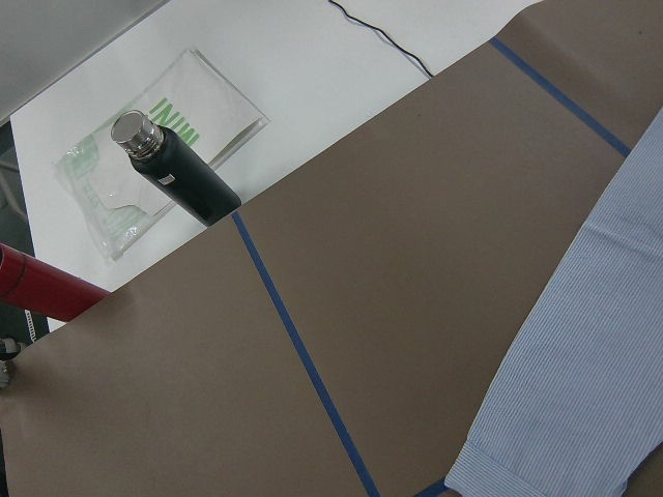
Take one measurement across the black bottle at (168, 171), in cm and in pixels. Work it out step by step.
Physical span ≈ 6.7 cm
Edge pixels: (155, 185), (191, 149)
Apparent span = √((191 − 155)² + (185 − 149)²) = 51 px
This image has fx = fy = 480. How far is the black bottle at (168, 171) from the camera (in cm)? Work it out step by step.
Depth = focal length × physical span / apparent span = 480 × 6.7 / 51 = 63.1 cm
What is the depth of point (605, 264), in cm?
46.3
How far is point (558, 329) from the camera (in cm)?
45.2
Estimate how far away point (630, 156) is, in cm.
49.7
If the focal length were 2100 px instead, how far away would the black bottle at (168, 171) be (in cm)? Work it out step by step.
Depth = focal length × physical span / apparent span = 2100 × 6.7 / 51 = 275.9 cm
